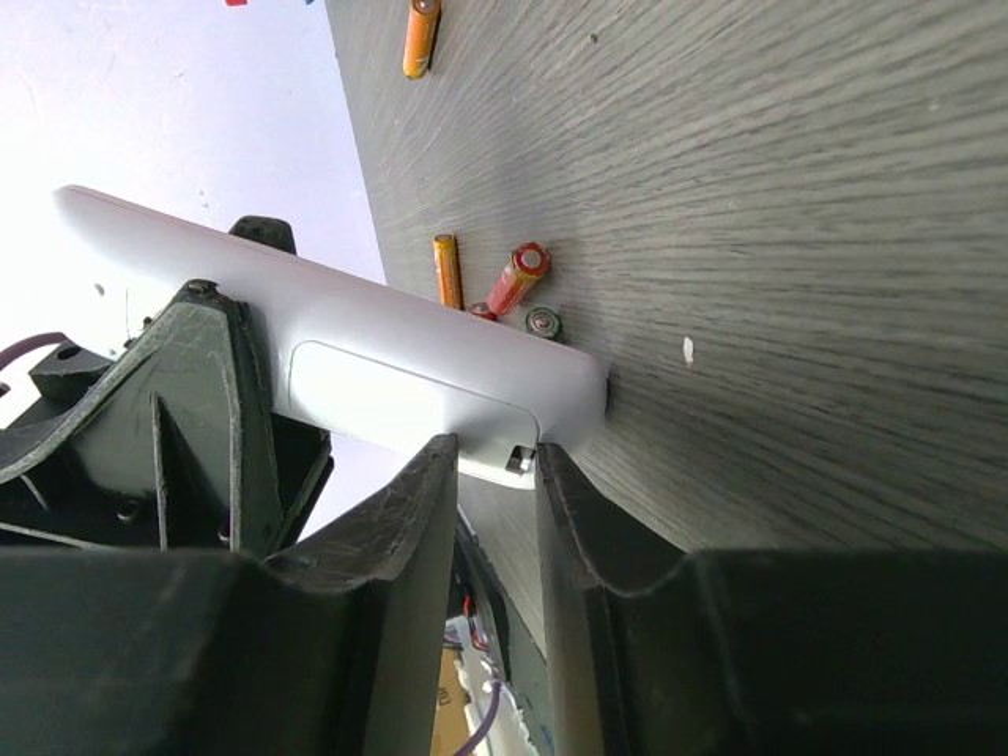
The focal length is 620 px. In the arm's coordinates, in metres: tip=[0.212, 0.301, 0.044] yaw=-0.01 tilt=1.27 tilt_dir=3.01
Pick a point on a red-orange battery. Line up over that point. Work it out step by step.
Red-orange battery: at (529, 260)
Where the gripper would land: (497, 451)
Gap right in the image ≈ -0.044 m, after correcting for the viewing angle (in raw pixels, the point is right of the landing spot)
Gap up in the image ≈ 0.023 m
Image right, in the arm's axes = (cos(yaw), sin(yaw)) = (cos(-0.01), sin(-0.01)) = (1.000, -0.010)
Image up, in the arm's axes = (-sin(yaw), cos(yaw)) = (0.010, 1.000)
Move = gap right × image right + gap up × image up = -0.044 × (1.000, -0.010) + 0.023 × (0.010, 1.000) = (-0.044, 0.023) m
Goal = tip + move = (0.212, 0.301) + (-0.044, 0.023) = (0.168, 0.324) m
Distance to move = √((-0.044)² + 0.023²) = 0.050 m
Lined up already (within 0.02 m)? 0.050 ≥ 0.02, so no
